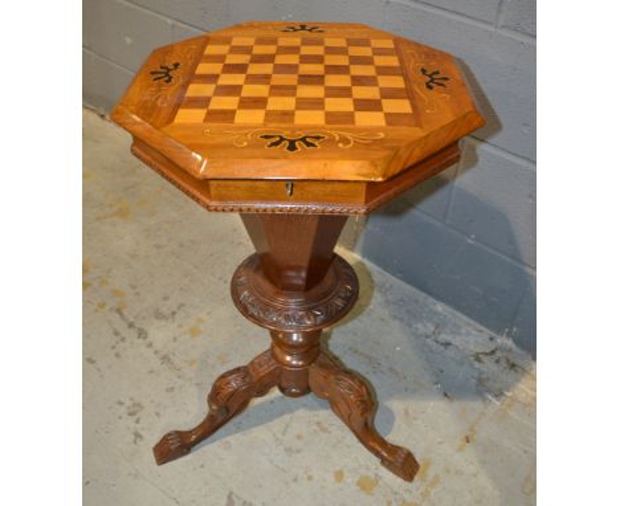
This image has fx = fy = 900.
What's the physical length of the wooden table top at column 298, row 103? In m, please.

0.46

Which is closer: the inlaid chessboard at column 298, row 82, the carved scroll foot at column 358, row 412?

inlaid chessboard

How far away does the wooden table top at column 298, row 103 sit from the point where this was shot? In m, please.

1.16

